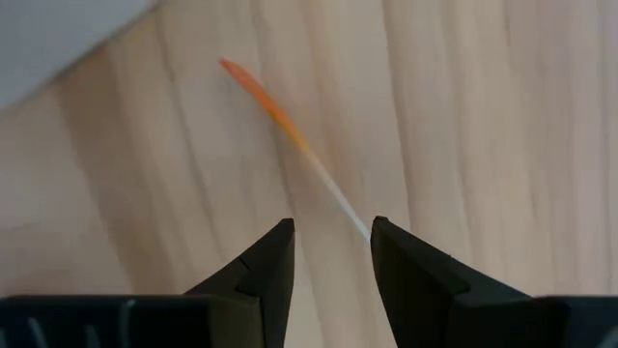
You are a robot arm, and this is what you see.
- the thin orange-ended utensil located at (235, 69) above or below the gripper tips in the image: Above.
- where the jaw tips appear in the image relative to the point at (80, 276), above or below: Above.
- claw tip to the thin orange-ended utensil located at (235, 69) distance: 8.2cm.
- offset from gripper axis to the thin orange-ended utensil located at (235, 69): 4.2cm to the left, 5.1cm up.
